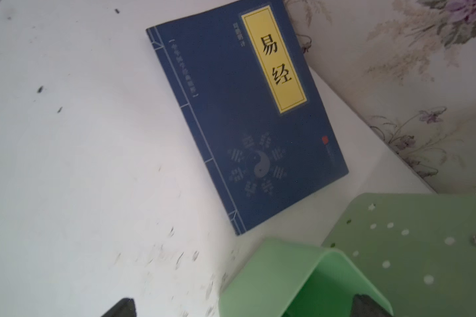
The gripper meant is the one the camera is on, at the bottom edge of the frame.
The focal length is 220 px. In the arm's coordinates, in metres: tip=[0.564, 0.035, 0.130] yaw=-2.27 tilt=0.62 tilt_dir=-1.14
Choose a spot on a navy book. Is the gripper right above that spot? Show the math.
Navy book: pixel (248, 124)
Where the gripper would land: (210, 252)
Gap right in the picture ~ 0.033 m
Gap up in the picture ~ 0.113 m
Picture right, in the arm's axes = (cos(yaw), sin(yaw)) = (cos(-2.27), sin(-2.27)) = (-0.644, -0.765)
Picture up, in the arm's axes = (-sin(yaw), cos(yaw)) = (0.765, -0.644)
Move = gap right * picture right + gap up * picture up = 0.033 * (-0.644, -0.765) + 0.113 * (0.765, -0.644) = (0.065, -0.098) m
Goal = tip + move = (0.564, 0.035) + (0.065, -0.098) = (0.629, -0.063) m
Distance to move = sqrt(0.065**2 + (-0.098)**2) = 0.118 m
Lined up (within 0.02 m)? 0.118 >= 0.02, so no
